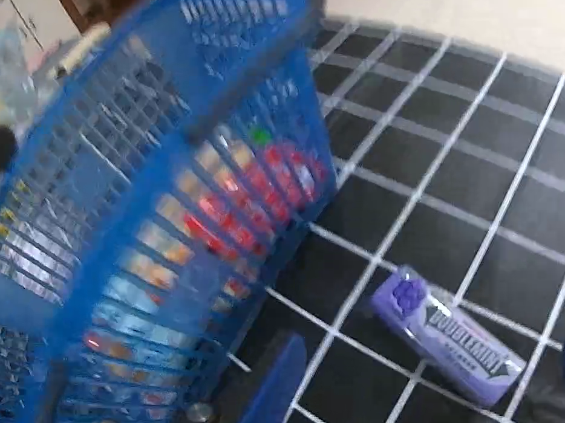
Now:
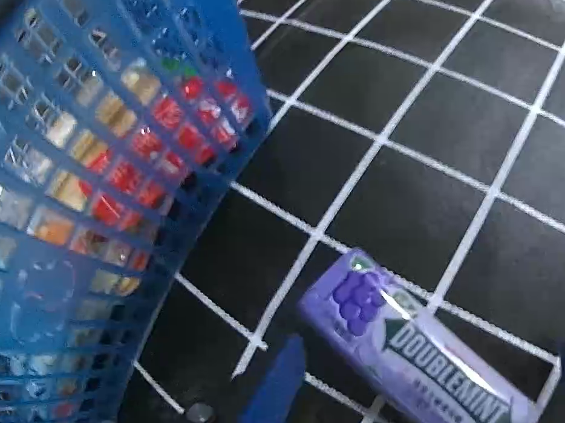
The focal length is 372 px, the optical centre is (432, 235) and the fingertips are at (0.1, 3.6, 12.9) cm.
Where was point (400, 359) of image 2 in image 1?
[435, 330]
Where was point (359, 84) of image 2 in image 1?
[398, 153]
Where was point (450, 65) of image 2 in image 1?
[462, 138]
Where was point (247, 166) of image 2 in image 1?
[321, 213]
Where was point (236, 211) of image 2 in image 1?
[315, 244]
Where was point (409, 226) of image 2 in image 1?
[438, 252]
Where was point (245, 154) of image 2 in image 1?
[320, 205]
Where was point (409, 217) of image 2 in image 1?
[438, 246]
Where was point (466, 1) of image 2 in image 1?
[471, 81]
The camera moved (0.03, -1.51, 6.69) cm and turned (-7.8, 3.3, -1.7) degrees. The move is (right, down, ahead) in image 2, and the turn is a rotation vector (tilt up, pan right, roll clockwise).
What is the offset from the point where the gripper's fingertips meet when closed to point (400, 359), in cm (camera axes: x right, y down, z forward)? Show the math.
Same point in image 1: (435, 330)
Lens distortion: small
Corrected for the turn = (435, 330) rotated by (7.8, -3.3, 1.7) degrees = (412, 277)
Disparity in y = 277 - 359 = -82 px
Pixels from centre = 277 - 235 = 42 px
Depth = (focal length * move down - pixels from centre * move ahead) / disparity = (372 * (-1.51) - 42 * 6.69) / (-82) = (-561.72 - 280.98) / (-82) = -842.7 / (-82) = 10.3 cm
Right of the camera ~ -0.9 cm
Down from the camera ~ 3.6 cm
From the fingertips = (right, down, depth) - fingertips = (-0.9, 3.6, 10.3) - (0.1, 3.6, 12.9) = (-1.0, 0.0, -2.6) cm
Between the fingers? maybe
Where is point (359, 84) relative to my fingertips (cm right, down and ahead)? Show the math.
Same point in image 1: (398, 153)
Lens distortion: too large to triangulate
Estimated depth ~ 15.6 cm
Right of the camera ~ -3.3 cm
Down from the camera ~ -6.8 cm
From the fingertips = (right, down, depth) - fingertips = (-3.3, -6.8, 15.6) - (0.1, 3.6, 12.9) = (-3.4, -10.4, 2.7) cm
Between the fingers? no
